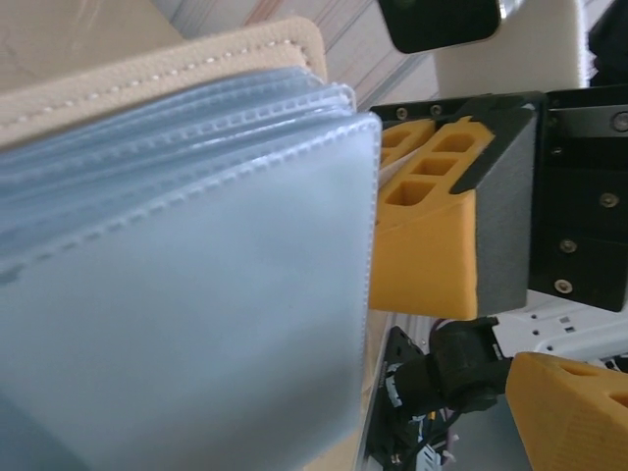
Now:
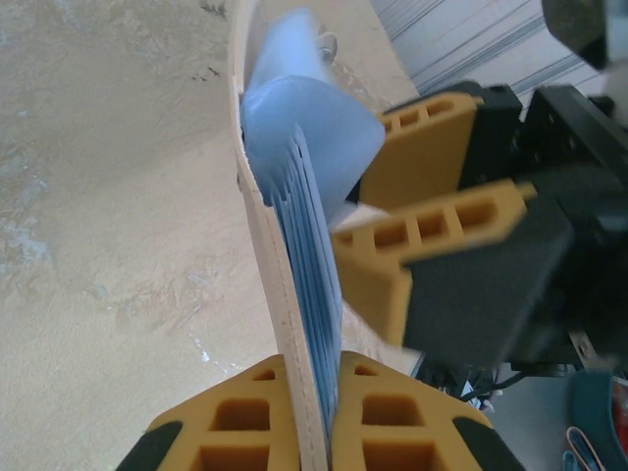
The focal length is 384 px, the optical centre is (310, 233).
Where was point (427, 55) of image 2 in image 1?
hidden
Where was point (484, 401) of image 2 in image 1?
[443, 453]
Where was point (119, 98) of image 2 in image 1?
out of view
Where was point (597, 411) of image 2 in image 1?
hidden
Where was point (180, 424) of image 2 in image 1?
on the gripper
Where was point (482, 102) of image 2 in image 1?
moved
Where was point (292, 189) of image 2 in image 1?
moved
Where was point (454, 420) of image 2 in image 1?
on the gripper
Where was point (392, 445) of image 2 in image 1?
on the gripper
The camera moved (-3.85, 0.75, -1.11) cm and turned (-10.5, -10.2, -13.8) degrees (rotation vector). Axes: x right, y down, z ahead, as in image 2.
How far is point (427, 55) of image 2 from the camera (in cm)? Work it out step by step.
In image 1: hidden, so can't triangulate
Depth ≈ 65.0 cm
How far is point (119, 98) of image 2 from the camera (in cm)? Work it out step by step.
In image 1: out of view, so can't triangulate
Depth ≈ 28.9 cm
